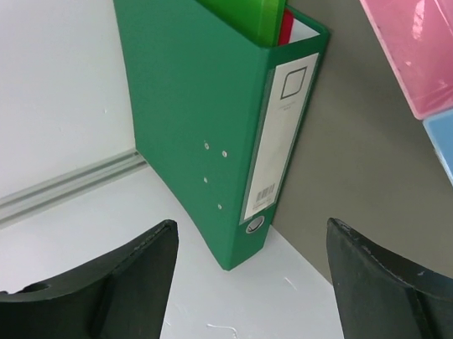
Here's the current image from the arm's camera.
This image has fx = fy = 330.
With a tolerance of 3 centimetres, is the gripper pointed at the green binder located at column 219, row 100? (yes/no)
No
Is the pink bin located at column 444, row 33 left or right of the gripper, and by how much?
11.4 centimetres right
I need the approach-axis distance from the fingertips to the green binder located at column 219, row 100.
16.0 centimetres
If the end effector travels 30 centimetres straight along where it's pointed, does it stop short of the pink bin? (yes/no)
No
